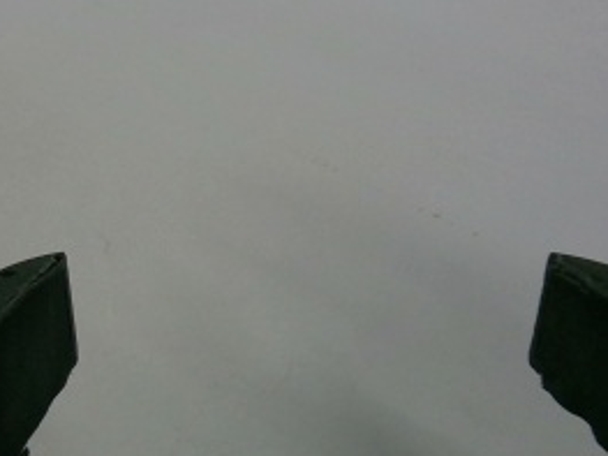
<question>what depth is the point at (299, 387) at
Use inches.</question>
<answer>The depth is 5.5 inches.</answer>
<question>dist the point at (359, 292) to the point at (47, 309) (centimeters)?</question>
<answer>approx 10.5 centimeters</answer>
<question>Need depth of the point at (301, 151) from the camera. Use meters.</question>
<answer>0.206 meters from the camera.</answer>
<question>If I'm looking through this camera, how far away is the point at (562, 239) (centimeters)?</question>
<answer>It's 18.2 centimeters away.</answer>
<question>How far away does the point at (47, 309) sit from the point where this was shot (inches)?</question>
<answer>About 3.0 inches from the camera.</answer>
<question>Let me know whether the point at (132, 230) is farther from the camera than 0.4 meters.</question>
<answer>No</answer>
